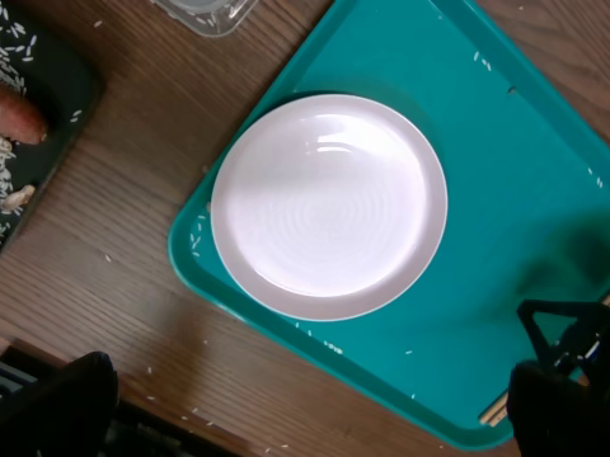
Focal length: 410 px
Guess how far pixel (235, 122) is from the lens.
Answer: It's roughly 31.4 cm from the lens.
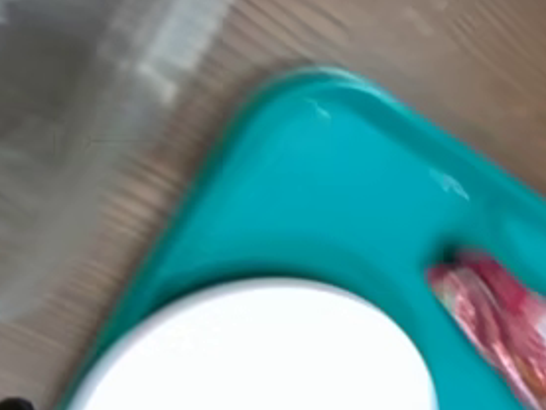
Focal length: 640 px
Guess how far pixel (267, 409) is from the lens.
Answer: It's roughly 33.3 cm from the lens.
